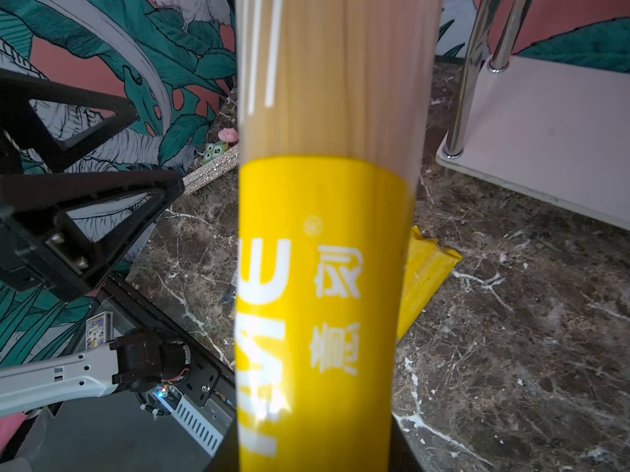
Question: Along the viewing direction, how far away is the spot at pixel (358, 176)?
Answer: Looks like 5.1 centimetres.

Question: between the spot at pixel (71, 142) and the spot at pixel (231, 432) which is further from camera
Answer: The spot at pixel (71, 142) is deeper.

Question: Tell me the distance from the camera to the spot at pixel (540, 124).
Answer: Close to 39.9 centimetres.

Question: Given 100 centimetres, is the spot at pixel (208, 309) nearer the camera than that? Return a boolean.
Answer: True

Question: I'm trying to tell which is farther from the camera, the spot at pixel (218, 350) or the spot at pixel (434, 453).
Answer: The more distant is the spot at pixel (218, 350).

